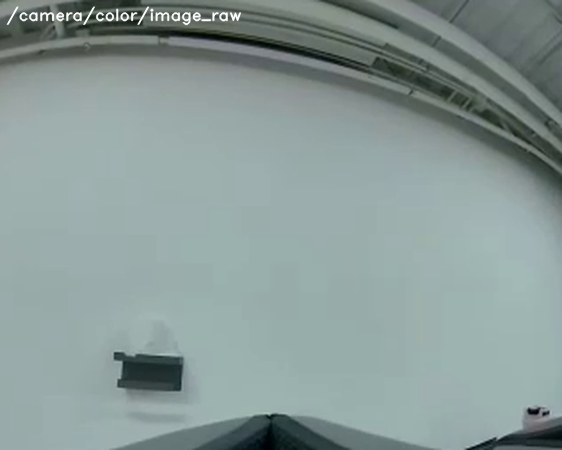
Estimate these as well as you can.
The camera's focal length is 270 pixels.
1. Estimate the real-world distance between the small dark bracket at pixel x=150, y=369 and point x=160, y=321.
14.2 cm
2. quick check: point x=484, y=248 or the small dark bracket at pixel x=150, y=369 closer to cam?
the small dark bracket at pixel x=150, y=369
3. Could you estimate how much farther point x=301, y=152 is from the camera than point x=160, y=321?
50.8 cm
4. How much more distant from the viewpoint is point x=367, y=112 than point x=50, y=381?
92.1 cm
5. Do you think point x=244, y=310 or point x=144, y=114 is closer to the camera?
point x=244, y=310
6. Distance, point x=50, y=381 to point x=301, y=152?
121.1 cm
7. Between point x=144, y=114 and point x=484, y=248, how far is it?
171.3 cm
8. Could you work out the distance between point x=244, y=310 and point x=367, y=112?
124.4 cm
